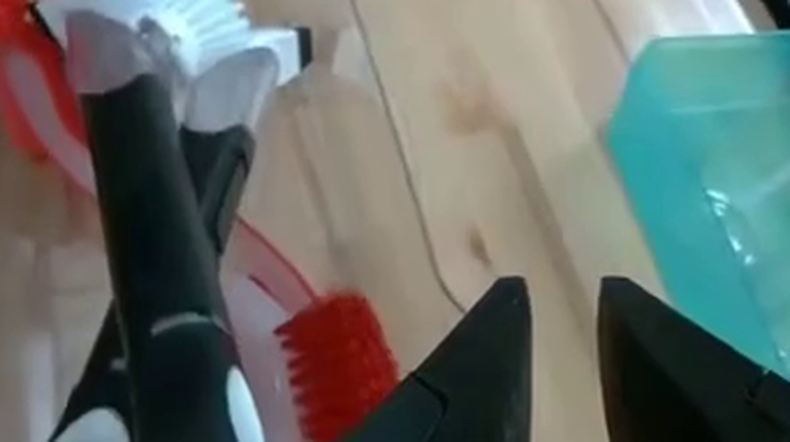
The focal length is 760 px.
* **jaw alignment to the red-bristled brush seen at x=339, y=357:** 3 inches left / 4 inches down
